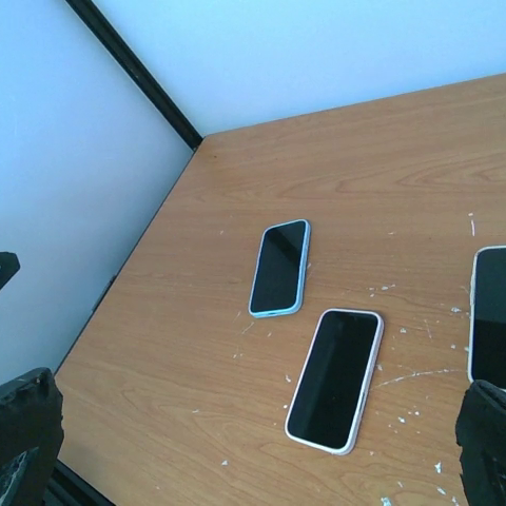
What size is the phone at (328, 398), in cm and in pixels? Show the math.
Actual size ~ 15.0 cm
Endpoints: (316, 447), (353, 310)
Apparent size = sqrt((353 - 316)**2 + (447 - 310)**2) = 142 px
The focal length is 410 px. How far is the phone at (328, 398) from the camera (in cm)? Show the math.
Depth = focal length * actual size / apparent size = 410 * 15.0 / 142 = 43.3 cm
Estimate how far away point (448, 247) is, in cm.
46.5
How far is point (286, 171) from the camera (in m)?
0.717
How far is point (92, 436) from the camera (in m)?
0.585
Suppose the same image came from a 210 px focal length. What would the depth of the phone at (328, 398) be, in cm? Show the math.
Depth = focal length * actual size / apparent size = 210 * 15.0 / 142 = 22.2 cm
